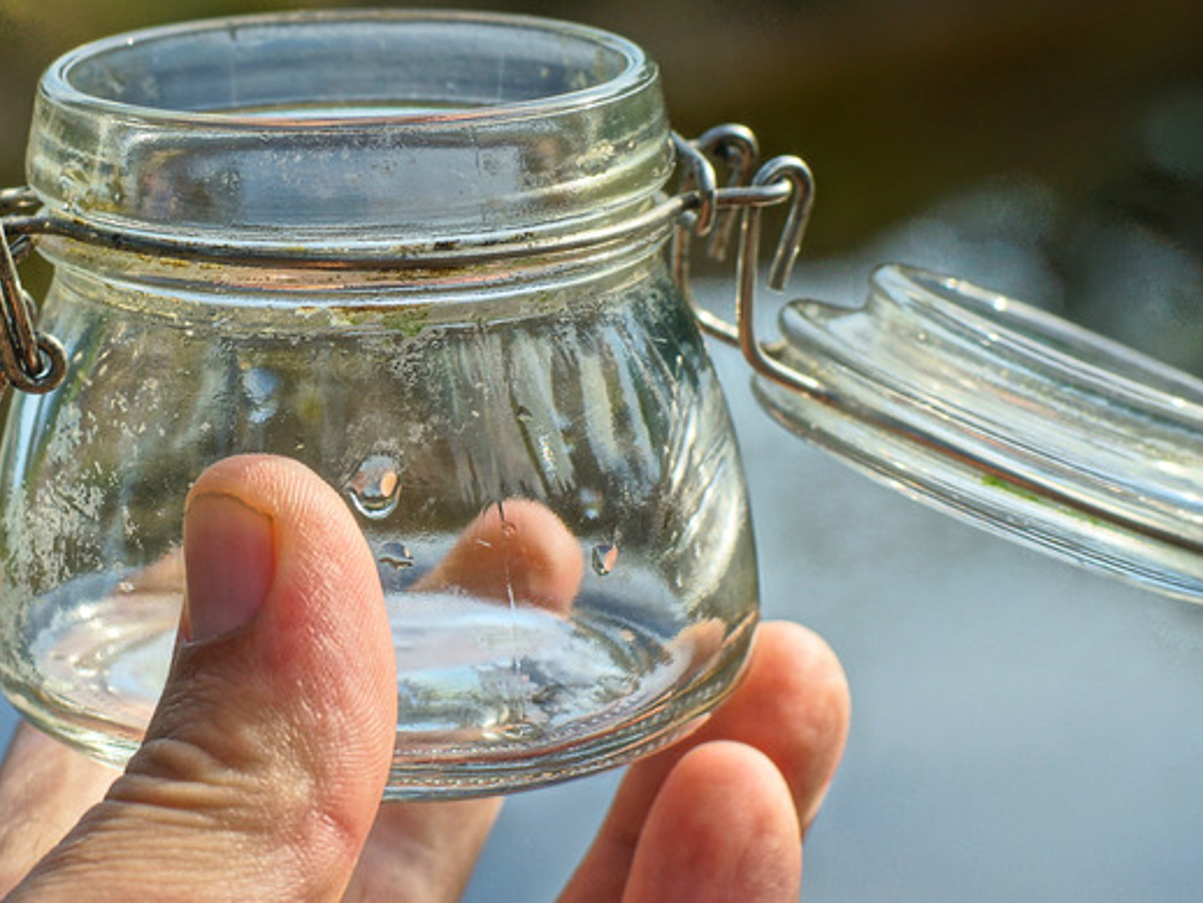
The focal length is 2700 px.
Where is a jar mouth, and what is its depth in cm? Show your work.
Position in the image: (351, 135)
Endpoints: (31, 135), (667, 131)
Apparent size = √((667 − 31)² + (135 − 131)²) = 636 px
Actual size ≈ 6.3 cm
Distance = focal length × actual size / apparent size = 2700 × 6.3 / 636 = 26.7 cm
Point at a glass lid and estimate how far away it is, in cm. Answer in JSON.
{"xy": [1048, 437], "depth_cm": 29.2}
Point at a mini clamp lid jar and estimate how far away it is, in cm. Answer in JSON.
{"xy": [486, 384], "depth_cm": 26.9}
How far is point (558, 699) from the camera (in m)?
0.280
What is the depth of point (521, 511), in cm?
27.0
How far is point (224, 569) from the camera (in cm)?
25.3
